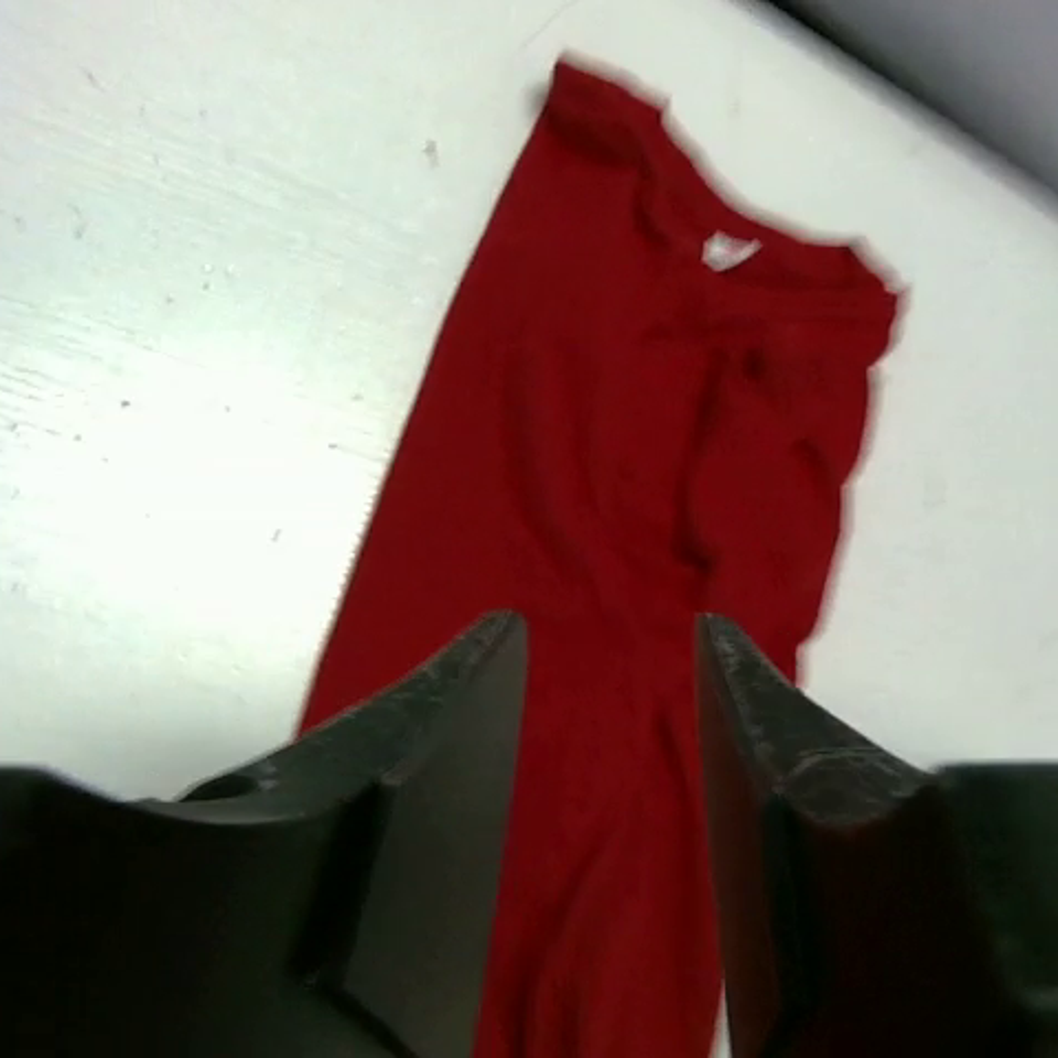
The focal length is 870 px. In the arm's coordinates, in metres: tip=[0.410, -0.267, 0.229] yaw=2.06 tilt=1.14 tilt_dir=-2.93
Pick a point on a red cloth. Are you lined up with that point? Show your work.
Red cloth: at (627, 452)
Spot straight below the gripper: (342, 665)
Gap right in the image ≈ 0.117 m
Gap up in the image ≈ 0.097 m
Image right, in the arm's axes = (cos(yaw), sin(yaw)) = (cos(2.06), sin(2.06)) = (-0.470, 0.883)
Image up, in the arm's axes = (-sin(yaw), cos(yaw)) = (-0.883, -0.470)
Move = gap right · image right + gap up · image up = 0.117 · (-0.470, 0.883) + 0.097 · (-0.883, -0.470) = (-0.141, 0.058) m
New position = tip + move = (0.410, -0.267) + (-0.141, 0.058) = (0.269, -0.209) m
Length of the move = √((-0.141)² + 0.058²) = 0.152 m
Lined up (within 0.02 m)? 0.152 ≥ 0.02, so no
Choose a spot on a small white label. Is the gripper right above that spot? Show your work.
Small white label: at (726, 252)
Spot straight below the gripper: (342, 665)
Gap right in the image ≈ 0.173 m
Gap up in the image ≈ 0.209 m
Image right, in the arm's axes = (cos(yaw), sin(yaw)) = (cos(2.06), sin(2.06)) = (-0.470, 0.883)
Image up, in the arm's axes = (-sin(yaw), cos(yaw)) = (-0.883, -0.470)
Move = gap right · image right + gap up · image up = 0.173 · (-0.470, 0.883) + 0.209 · (-0.883, -0.470) = (-0.266, 0.055) m
New position = tip + move = (0.410, -0.267) + (-0.266, 0.055) = (0.144, -0.212) m
Length of the move = √((-0.266)² + 0.055²) = 0.272 m
Lined up (within 0.02 m)? 0.272 ≥ 0.02, so no
